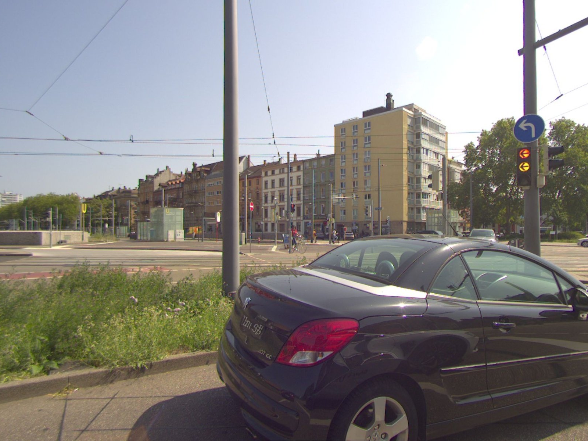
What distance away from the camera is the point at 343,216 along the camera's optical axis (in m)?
73.2

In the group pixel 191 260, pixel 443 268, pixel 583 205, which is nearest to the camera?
pixel 443 268

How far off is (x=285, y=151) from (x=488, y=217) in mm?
40497

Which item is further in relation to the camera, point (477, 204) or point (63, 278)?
point (477, 204)

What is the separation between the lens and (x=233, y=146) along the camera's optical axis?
6.09 meters

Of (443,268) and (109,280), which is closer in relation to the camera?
(443,268)

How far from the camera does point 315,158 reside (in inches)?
3106

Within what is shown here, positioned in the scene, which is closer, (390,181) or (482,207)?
(482,207)

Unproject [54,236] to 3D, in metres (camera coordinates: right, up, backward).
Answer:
(-24.83, -1.56, -38.38)

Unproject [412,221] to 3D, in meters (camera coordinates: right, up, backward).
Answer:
(22.48, -0.12, -67.76)

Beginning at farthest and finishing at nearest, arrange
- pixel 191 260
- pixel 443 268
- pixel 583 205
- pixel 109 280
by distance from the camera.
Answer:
pixel 583 205
pixel 191 260
pixel 109 280
pixel 443 268

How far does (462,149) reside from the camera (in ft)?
217

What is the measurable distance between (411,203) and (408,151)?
30.1 ft

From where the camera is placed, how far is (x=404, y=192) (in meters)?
65.4

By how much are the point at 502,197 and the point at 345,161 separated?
29.0 metres

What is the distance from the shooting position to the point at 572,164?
5936 cm

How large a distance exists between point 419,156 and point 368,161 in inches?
378

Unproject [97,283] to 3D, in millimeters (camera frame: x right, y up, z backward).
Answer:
(-3083, -945, -5775)

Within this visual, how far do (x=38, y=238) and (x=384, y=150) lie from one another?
177ft

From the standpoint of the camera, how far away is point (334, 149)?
2959 inches

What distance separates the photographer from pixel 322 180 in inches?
3054

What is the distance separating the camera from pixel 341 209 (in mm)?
73894

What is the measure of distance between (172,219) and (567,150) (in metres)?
60.4
